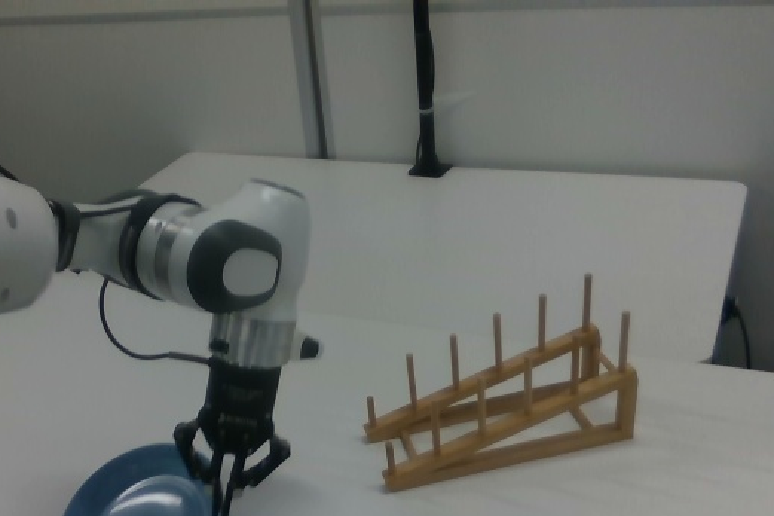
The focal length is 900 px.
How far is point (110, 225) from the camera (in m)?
0.87
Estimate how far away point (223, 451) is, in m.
0.96
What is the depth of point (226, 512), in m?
0.98
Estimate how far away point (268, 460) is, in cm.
96.5
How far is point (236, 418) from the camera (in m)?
0.95
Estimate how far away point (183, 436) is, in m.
0.96
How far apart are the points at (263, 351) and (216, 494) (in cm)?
17.4
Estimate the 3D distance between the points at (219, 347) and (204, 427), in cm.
9.6
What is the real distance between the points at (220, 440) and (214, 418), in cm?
2.4
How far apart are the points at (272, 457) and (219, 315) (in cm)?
16.5
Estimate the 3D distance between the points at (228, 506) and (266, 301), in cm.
23.5
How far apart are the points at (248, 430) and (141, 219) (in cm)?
25.1
